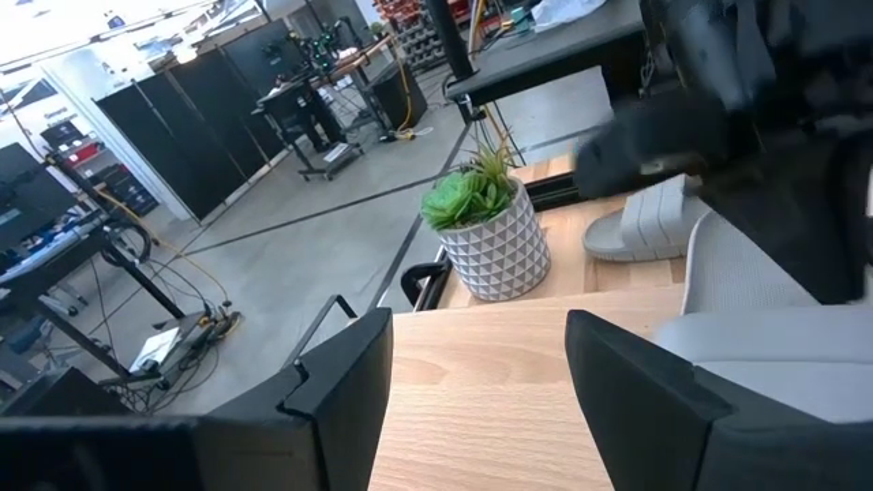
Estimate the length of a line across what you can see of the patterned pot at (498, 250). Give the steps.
Physical span ≈ 12.4 cm
Edges: (461, 277), (538, 222)
Span in pixels = √((538 − 461)² + (277 − 222)²) = 95 px
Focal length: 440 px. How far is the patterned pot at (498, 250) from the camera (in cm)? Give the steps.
Depth = focal length × physical span / span in pixels = 440 × 12.4 / 95 = 57.4 cm
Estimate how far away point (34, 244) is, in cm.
249.9
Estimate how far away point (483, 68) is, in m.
1.024
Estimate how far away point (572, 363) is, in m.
0.102
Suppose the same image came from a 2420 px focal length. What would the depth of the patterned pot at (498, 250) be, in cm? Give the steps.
Depth = focal length × physical span / span in pixels = 2420 × 12.4 / 95 = 315.9 cm
